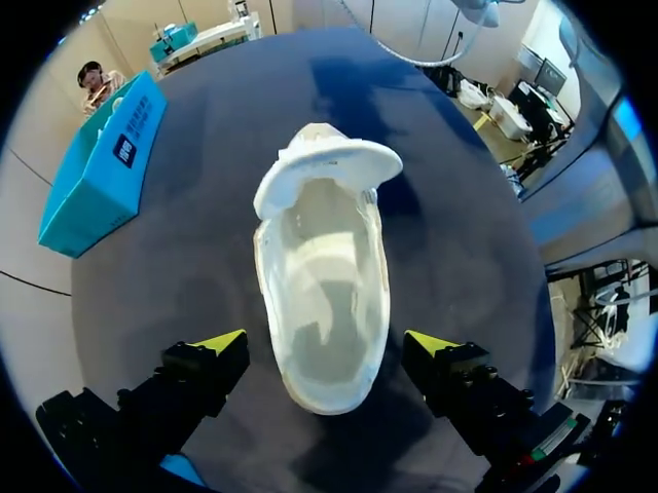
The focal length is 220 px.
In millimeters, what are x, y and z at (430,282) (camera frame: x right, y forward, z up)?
(120, 231, -36)

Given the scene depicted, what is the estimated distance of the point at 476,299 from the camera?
0.223m

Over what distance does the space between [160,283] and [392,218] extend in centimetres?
32.1

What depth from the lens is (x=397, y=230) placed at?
0.814 ft

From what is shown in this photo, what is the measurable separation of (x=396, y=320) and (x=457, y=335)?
8.4 cm

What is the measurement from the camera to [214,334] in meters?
0.219

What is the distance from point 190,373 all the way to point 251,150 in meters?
0.309

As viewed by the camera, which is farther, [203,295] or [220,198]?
[220,198]

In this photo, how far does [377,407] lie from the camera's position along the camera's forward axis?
19.4 cm

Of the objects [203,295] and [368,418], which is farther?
[203,295]

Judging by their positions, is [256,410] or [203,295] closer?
[256,410]

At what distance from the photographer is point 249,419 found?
0.190 metres

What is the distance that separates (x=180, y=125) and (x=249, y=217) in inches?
12.15

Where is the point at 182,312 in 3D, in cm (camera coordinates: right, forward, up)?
(-18.4, 22.5, -7.8)

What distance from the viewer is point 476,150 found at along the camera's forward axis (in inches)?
11.27

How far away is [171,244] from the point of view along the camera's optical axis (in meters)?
0.249

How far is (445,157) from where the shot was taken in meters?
0.279

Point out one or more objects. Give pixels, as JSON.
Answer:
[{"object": "teal box", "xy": [104, 165]}, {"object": "shoe", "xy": [324, 298]}]
